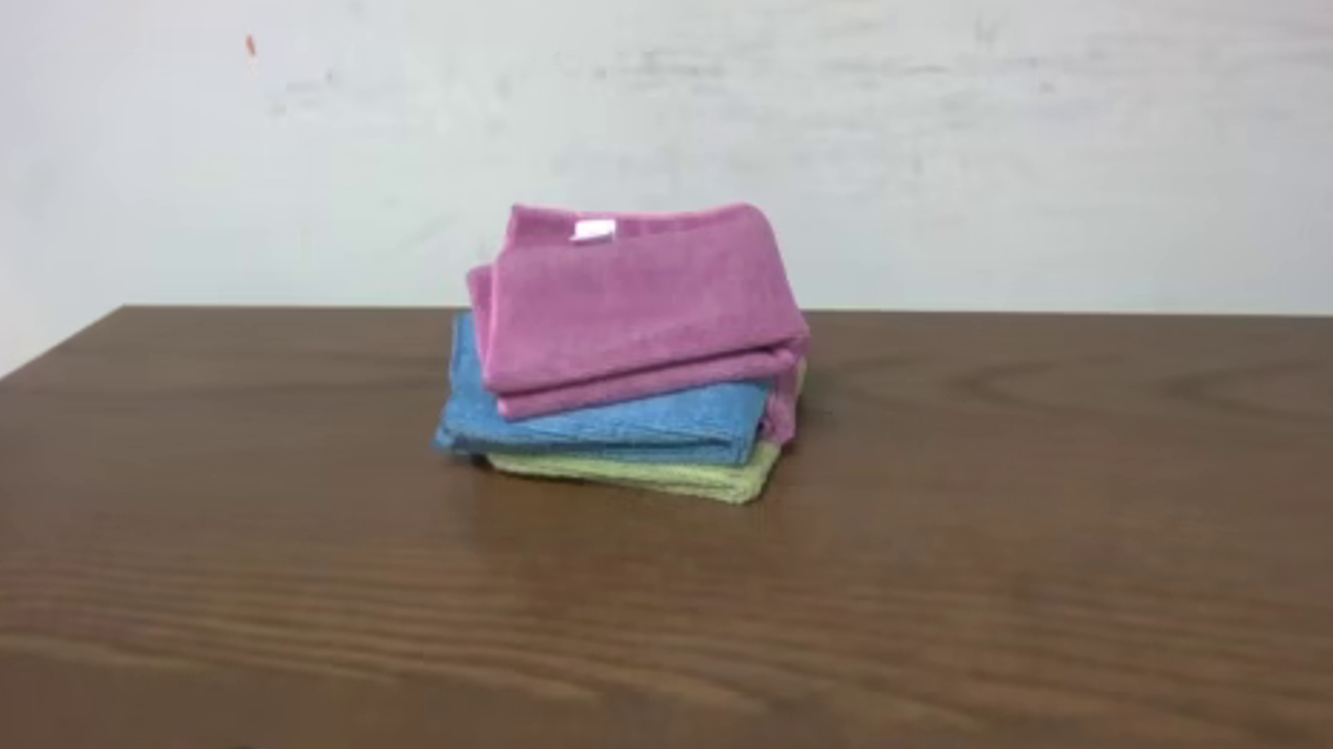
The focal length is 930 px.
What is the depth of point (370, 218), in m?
0.664
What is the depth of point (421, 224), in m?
0.661
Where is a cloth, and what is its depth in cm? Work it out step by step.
Pixel: (650, 313)
Edge pixels: (474, 296), (804, 327)
Apparent span = √((804 − 474)² + (327 − 296)²) = 331 px
Actual span ≈ 15.2 cm
Depth = focal length × actual span / apparent span = 930 × 15.2 / 331 = 42.7 cm
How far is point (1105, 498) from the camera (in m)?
0.420
